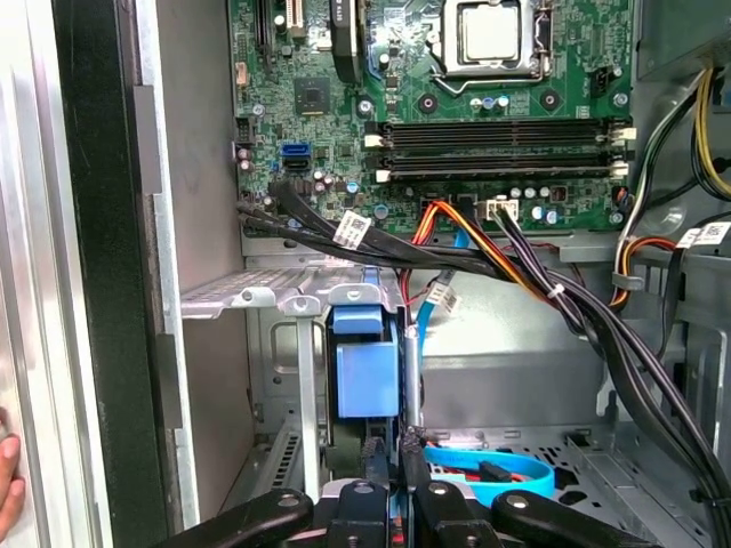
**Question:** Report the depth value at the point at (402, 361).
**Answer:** 16.4 centimetres

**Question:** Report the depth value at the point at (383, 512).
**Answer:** 10.0 centimetres

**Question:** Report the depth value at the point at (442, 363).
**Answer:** 31.7 centimetres

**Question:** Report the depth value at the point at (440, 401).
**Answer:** 32.1 centimetres

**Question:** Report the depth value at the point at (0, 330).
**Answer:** 32.3 centimetres

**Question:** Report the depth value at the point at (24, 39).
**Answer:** 29.5 centimetres

